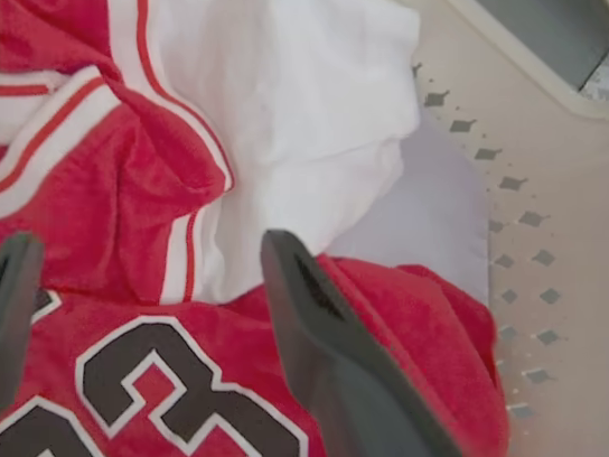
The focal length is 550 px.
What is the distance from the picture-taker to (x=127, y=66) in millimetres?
170

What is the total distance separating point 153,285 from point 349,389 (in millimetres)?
106

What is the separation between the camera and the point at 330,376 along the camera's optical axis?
0.082m

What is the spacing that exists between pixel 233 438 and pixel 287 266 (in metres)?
0.091

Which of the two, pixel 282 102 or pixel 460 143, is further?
pixel 460 143

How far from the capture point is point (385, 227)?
219mm

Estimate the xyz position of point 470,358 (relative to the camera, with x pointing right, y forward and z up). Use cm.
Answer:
(4.6, 17.8, -3.7)

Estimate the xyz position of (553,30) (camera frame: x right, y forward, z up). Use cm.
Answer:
(14.4, 37.0, 11.8)

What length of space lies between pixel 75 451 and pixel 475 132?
16.3cm

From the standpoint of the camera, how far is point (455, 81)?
0.612 ft

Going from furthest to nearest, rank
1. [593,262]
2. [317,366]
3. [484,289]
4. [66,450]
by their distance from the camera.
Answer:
[484,289] → [593,262] → [66,450] → [317,366]

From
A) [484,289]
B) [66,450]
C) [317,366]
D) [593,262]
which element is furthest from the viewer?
[484,289]

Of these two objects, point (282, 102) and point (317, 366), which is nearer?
point (317, 366)

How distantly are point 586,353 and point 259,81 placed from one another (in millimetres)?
125

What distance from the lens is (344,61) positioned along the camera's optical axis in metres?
0.173

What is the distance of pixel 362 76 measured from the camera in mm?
176

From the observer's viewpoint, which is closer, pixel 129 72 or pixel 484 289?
pixel 129 72

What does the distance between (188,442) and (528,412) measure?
10.3 cm

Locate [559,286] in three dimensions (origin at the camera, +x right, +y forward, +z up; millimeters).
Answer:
(77, 199, -18)

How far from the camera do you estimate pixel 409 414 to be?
0.074m

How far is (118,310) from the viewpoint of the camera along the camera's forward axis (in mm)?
169

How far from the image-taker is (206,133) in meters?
0.173

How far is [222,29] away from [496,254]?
0.411 feet
